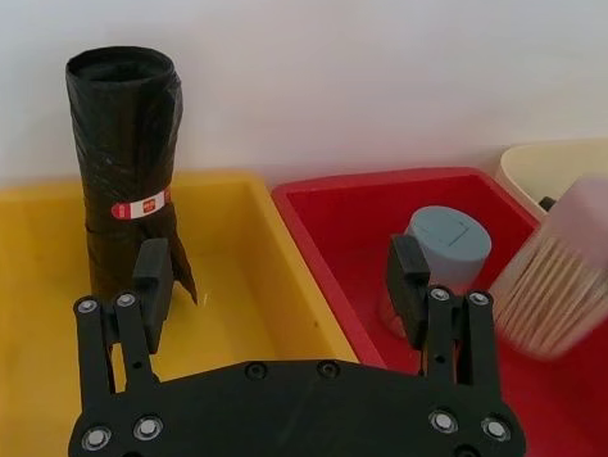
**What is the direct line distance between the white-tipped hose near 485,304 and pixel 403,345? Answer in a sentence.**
The camera can't see the white-tipped hose from here.

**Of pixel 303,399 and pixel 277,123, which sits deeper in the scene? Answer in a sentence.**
Pixel 277,123 is the farther one.

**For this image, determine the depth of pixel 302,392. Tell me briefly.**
Looks like 12 cm.

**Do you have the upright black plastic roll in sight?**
yes

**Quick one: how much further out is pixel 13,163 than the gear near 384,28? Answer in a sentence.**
I don't see a gear.

